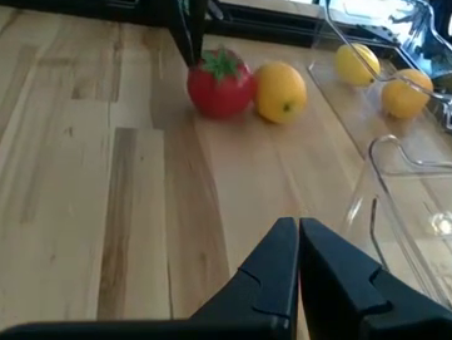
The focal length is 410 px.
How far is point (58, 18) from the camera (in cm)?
50.7
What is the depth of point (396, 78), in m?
0.501
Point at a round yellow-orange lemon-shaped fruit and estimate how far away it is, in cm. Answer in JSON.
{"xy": [281, 95], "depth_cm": 41.6}
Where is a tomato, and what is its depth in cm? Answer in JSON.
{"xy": [220, 83], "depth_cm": 37.2}
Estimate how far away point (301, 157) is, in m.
0.417
